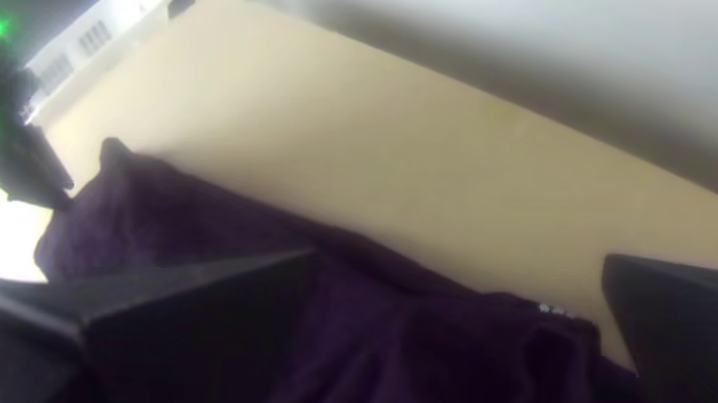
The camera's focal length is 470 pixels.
The camera's distance to pixel (x=440, y=58) comes out to 77.2 cm.
The camera sees pixel (x=258, y=312) at a depth of 8.6 cm.
Pixel (x=259, y=326) has a depth from the camera of 8.6 cm.
Pixel (x=255, y=383) is at a depth of 8.6 cm.
Comparing pixel (x=157, y=144) with pixel (x=176, y=64), the object at greater depth is pixel (x=176, y=64).
Pixel (x=258, y=312) and pixel (x=255, y=383) are 1.5 cm apart.
The distance from pixel (x=676, y=359) to pixel (x=157, y=144) is 55.9 cm.
